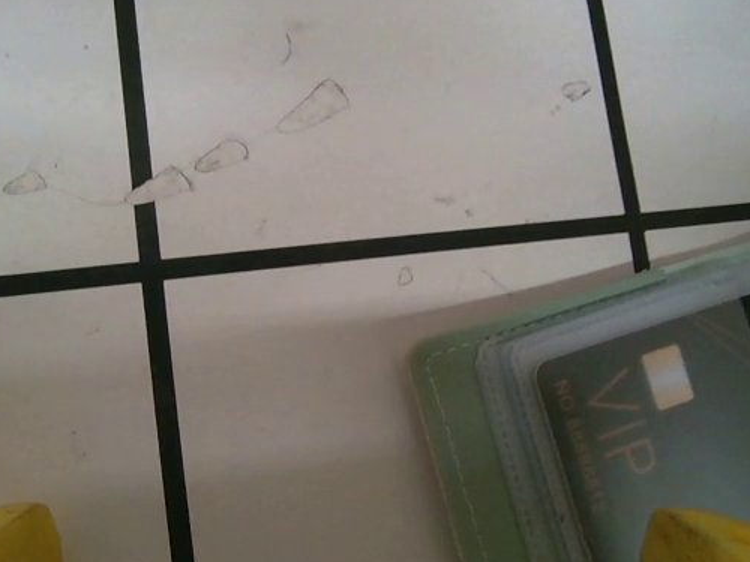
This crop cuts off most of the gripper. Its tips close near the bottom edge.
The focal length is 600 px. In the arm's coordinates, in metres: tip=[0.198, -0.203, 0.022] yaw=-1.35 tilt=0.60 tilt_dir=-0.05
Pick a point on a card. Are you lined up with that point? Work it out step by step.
Card: at (705, 436)
Going straight down, the gripper lands at: (333, 513)
Error right in the image ~ 0.071 m
Error up in the image ~ 0.013 m
Image right, in the arm's axes = (cos(yaw), sin(yaw)) = (cos(-1.35), sin(-1.35)) = (0.219, -0.976)
Image up, in the arm's axes = (-sin(yaw), cos(yaw)) = (0.976, 0.219)
Move = error right * image right + error up * image up = 0.071 * (0.219, -0.976) + 0.013 * (0.976, 0.219) = (0.028, -0.066) m
Goal = tip + move = (0.198, -0.203) + (0.028, -0.066) = (0.226, -0.269) m
Length of the move = sqrt(0.028**2 + (-0.066)**2) = 0.072 m
Lined up (within 0.02 m)? 0.072 >= 0.02, so no
